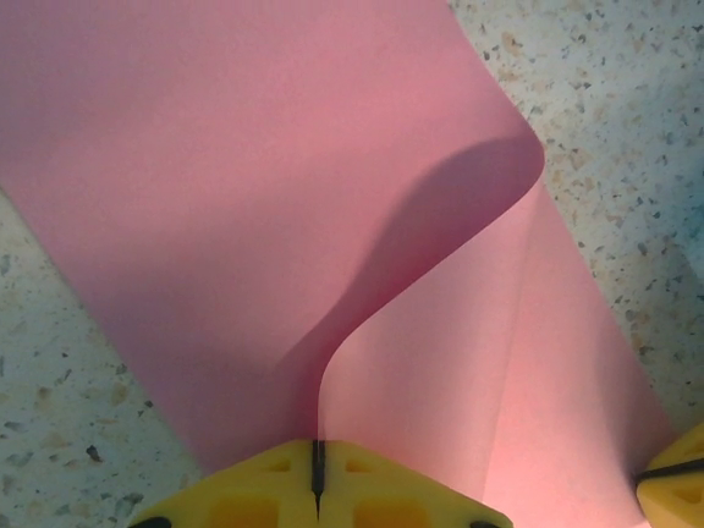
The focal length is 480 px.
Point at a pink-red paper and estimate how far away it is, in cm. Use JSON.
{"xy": [279, 190], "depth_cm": 9.5}
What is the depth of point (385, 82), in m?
0.098
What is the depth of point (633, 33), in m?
0.109
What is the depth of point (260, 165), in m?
0.094
